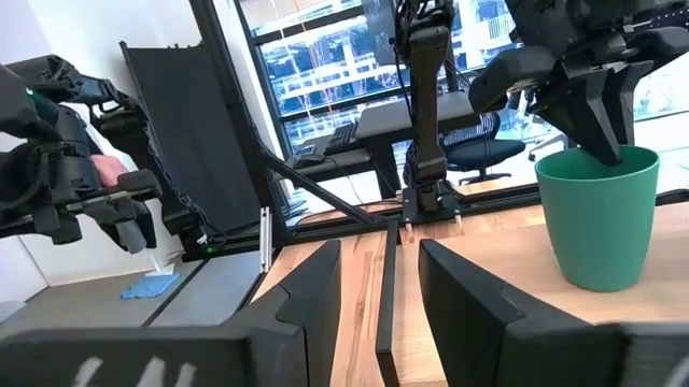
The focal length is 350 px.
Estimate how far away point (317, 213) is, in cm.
98.5
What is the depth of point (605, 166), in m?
0.279
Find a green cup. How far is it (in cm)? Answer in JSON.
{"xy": [596, 197], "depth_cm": 23.4}
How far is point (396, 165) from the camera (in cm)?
122.9
